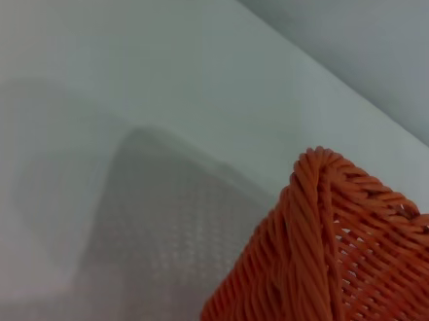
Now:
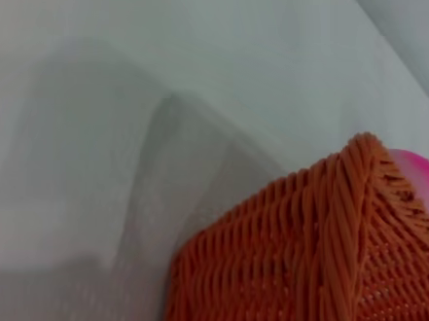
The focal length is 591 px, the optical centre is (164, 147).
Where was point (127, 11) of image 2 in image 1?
[125, 157]
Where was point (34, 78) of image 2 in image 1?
[39, 236]
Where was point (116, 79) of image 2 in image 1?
[117, 221]
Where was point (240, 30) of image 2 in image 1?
[239, 151]
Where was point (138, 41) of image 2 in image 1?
[137, 182]
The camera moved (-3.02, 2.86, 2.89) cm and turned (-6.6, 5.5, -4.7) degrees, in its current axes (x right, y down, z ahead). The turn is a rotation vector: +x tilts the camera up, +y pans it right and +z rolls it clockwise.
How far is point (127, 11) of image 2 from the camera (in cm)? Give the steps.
Match in image 1: (125, 157)
Lens distortion: small
Without the rotation = (125, 157) rotated by (6.6, -5.5, 4.7) degrees = (69, 83)
Shift in y = 83 - 11 = 72 px
Pixels from centre = 83 - 147 = -64 px
Depth = (focal length * move down - pixels from centre * move ahead) / shift = (591 * 2.86 - (-64) * 2.89) / 72 = (1690.26 - (-184.96)) / 72 = 1875.22 / 72 = 26.0 cm
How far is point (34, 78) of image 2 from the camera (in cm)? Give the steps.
Match in image 1: (39, 236)
Lens distortion: small
Without the rotation = (39, 236) rotated by (6.6, -5.5, 4.7) degrees = (-24, 156)
Shift in y = 156 - 78 = 78 px
Pixels from centre = 156 - 147 = 9 px
Depth = (focal length * move down - pixels from centre * move ahead) / shift = (591 * 2.86 - 9 * 2.89) / 78 = (1690.26 - 26.01) / 78 = 1664.25 / 78 = 21.3 cm
